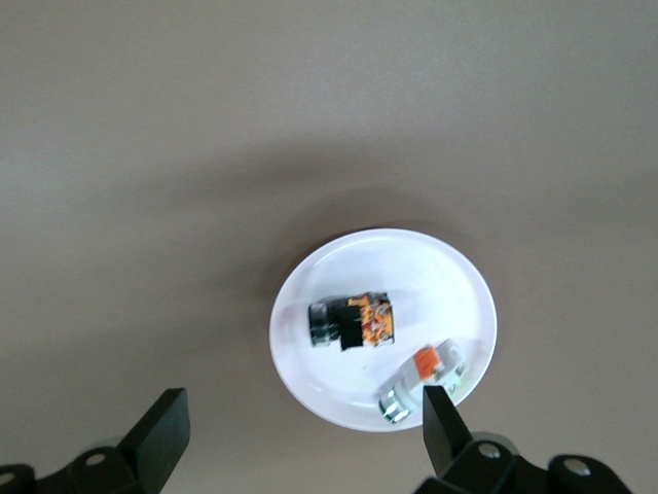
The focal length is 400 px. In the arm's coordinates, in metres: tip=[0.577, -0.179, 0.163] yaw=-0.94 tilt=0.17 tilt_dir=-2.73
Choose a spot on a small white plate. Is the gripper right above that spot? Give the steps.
Small white plate: pixel (439, 295)
Where the gripper would land: (323, 265)
Offset right in the image ≈ 0.097 m
Offset up in the image ≈ -0.027 m
Image right, in the arm's axes = (cos(yaw), sin(yaw)) = (cos(-0.94), sin(-0.94)) = (0.590, -0.808)
Image up, in the arm's axes = (-sin(yaw), cos(yaw)) = (0.808, 0.590)
Move = offset right * image right + offset up * image up = 0.097 * (0.590, -0.808) + (-0.027) * (0.808, 0.590) = (0.035, -0.094) m
Target = tip + move = (0.577, -0.179) + (0.035, -0.094) = (0.612, -0.273) m
Length of the move = sqrt(0.035^2 + (-0.094)^2) = 0.100 m
Lined up (within 0.02 m)? 0.100 >= 0.02, so no
